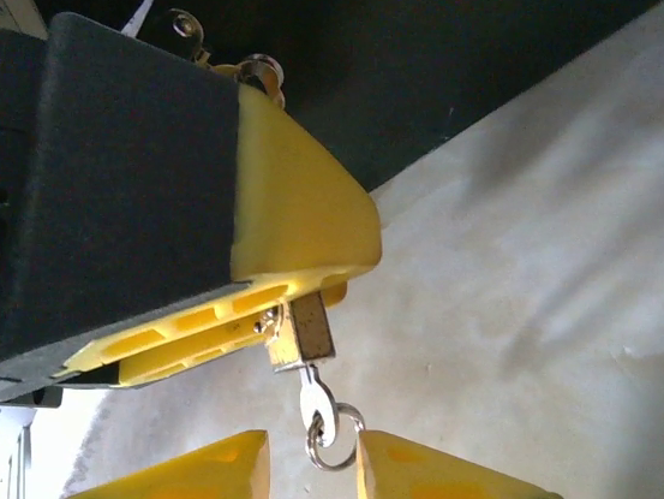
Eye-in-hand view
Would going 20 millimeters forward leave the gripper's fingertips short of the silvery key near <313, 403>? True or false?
false

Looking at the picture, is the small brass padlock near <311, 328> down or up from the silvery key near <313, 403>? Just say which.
up

